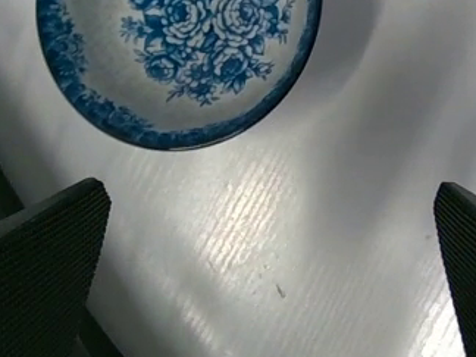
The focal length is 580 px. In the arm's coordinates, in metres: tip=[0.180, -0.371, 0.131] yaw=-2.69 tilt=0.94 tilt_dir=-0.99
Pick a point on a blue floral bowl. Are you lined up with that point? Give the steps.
Blue floral bowl: pixel (178, 25)
Going straight down, the gripper lands at: (326, 174)
Gap right in the image ≈ -0.070 m
Gap up in the image ≈ 0.069 m
Image right, in the arm's axes = (cos(yaw), sin(yaw)) = (cos(-2.69), sin(-2.69)) = (-0.900, -0.436)
Image up, in the arm's axes = (-sin(yaw), cos(yaw)) = (0.436, -0.900)
Move = gap right × image right + gap up × image up = -0.070 × (-0.900, -0.436) + 0.069 × (0.436, -0.900) = (0.093, -0.032) m
Target = tip + move = (0.180, -0.371) + (0.093, -0.032) = (0.273, -0.403) m
Distance to move = √(0.093² + (-0.032)²) = 0.098 m
Lined up (within 0.02 m)? 0.098 ≥ 0.02, so no
